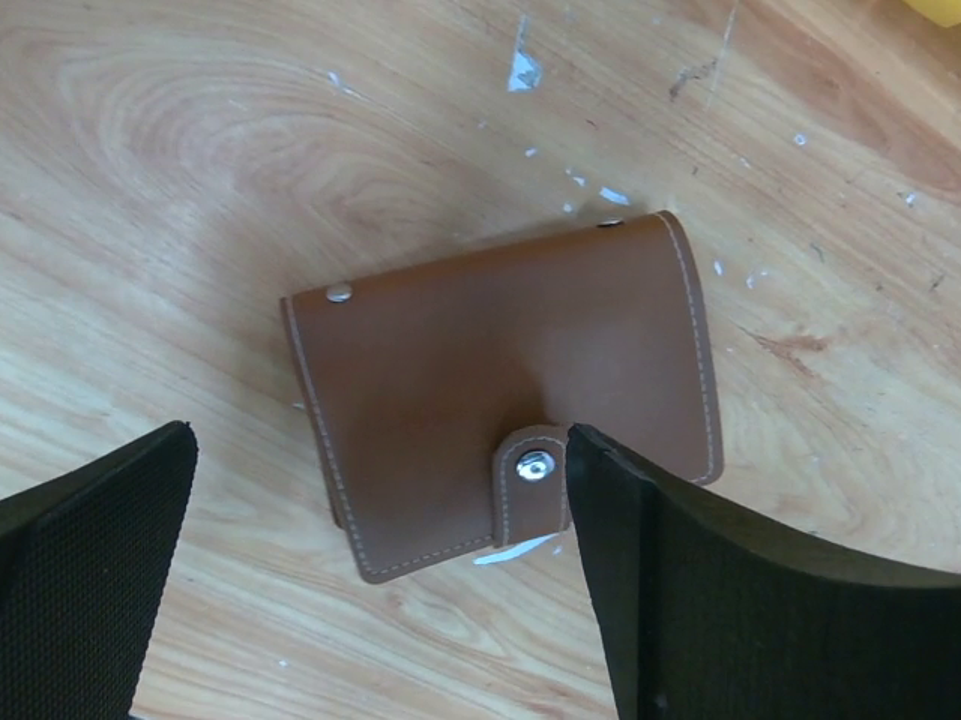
distance camera to the brown leather card holder: 0.164 meters
true width of the brown leather card holder: 0.105 meters
